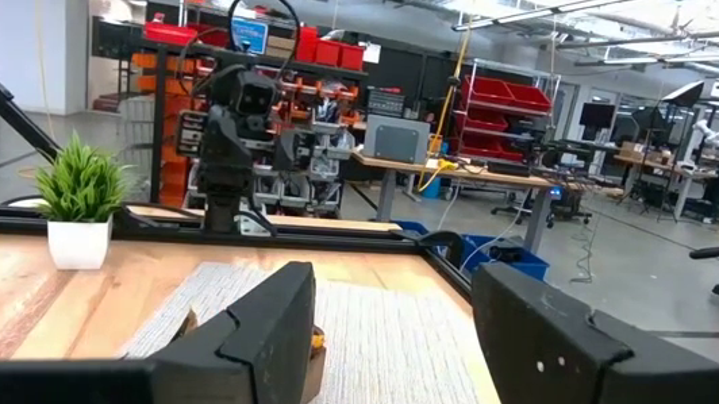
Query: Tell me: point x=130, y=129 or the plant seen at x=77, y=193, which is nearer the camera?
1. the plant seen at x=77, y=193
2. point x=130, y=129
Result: 1
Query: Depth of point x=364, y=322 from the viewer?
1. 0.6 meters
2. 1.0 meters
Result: 1
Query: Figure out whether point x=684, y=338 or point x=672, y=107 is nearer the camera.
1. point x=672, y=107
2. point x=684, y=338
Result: 2
